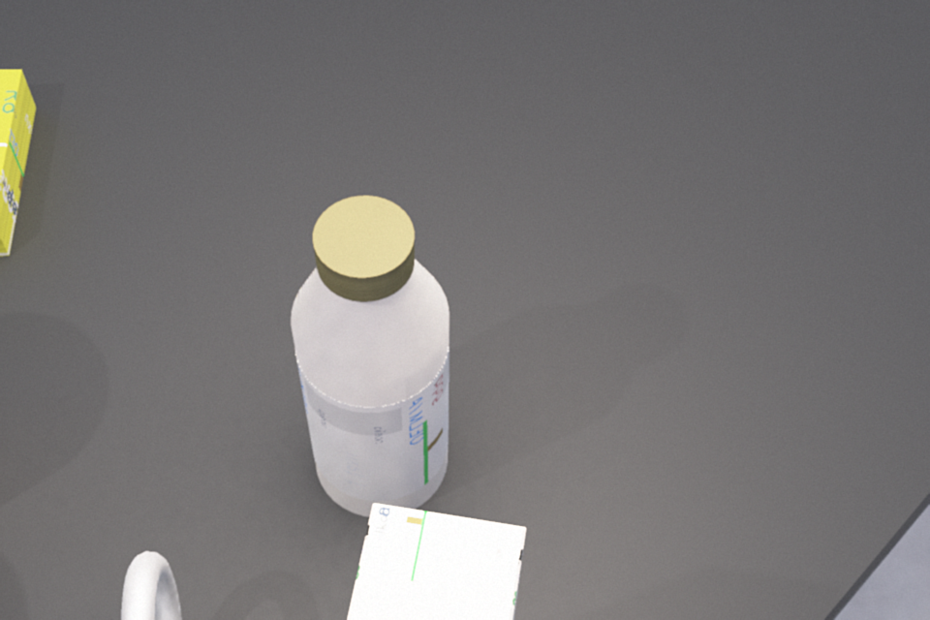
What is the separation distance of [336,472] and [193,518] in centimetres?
6.3

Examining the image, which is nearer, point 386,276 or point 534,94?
point 386,276

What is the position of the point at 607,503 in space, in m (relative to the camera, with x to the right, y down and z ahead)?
(0.054, 0.074, 0.505)

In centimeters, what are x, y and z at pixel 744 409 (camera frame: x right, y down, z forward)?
(11.1, 4.0, 52.8)

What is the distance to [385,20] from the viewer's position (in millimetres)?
642

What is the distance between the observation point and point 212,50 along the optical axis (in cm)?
63.0

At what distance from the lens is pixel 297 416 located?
52.3 cm

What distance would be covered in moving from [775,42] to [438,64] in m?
0.163

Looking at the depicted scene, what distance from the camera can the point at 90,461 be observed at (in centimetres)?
51.1

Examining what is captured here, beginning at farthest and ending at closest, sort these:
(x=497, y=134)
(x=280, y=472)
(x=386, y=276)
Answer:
(x=497, y=134) > (x=280, y=472) > (x=386, y=276)

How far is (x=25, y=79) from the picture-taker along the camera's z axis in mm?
618

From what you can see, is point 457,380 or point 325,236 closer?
point 325,236

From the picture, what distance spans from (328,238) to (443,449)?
4.89 inches

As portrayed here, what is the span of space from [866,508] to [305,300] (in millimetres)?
235

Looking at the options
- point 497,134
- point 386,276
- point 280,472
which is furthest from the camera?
point 497,134

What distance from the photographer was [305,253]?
0.566m

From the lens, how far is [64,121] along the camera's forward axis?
60.4 centimetres

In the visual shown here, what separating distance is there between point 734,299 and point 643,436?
7.8 centimetres

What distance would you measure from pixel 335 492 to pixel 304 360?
8.9 cm

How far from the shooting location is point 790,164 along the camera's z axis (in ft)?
1.959

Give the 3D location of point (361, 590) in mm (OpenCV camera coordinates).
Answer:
(-25, 68, 323)

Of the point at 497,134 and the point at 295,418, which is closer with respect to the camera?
the point at 295,418

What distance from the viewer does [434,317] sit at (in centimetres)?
42.0
